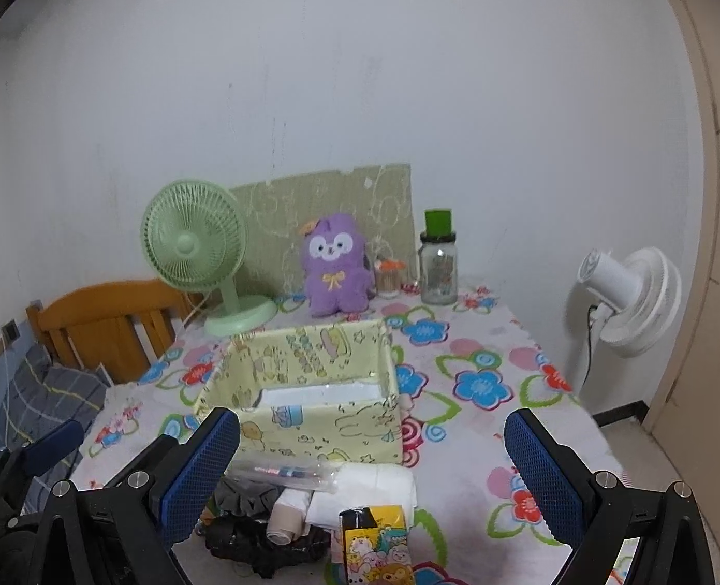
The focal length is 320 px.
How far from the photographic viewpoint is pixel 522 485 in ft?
0.780

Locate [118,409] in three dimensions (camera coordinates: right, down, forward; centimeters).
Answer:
(-41.8, 18.8, 40.2)

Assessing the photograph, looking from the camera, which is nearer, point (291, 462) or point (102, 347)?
point (291, 462)

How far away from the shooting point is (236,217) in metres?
0.519

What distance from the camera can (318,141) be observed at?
0.649 metres

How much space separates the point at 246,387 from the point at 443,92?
69.2 cm

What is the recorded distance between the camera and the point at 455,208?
27.46 inches

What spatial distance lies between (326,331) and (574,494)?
34.9 centimetres

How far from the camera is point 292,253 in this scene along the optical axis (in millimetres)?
747

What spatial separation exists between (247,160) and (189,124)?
0.196m

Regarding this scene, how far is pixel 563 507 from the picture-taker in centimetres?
5.7

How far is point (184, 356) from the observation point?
552 mm

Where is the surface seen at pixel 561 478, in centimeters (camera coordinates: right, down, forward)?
(5.4, 4.8, 6.2)

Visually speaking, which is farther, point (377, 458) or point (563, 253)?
point (563, 253)

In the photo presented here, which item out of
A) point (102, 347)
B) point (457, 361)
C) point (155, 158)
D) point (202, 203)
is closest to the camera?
point (457, 361)

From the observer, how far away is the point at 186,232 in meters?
0.490

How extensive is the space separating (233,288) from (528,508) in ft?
2.131

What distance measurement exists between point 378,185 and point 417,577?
69.0 cm

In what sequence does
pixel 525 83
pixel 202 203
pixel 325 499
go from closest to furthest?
pixel 325 499, pixel 202 203, pixel 525 83

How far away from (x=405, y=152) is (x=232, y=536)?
2.357 ft

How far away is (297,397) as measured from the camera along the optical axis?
1.314 ft

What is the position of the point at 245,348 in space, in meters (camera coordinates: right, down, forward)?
(-0.150, 0.070, 0.392)
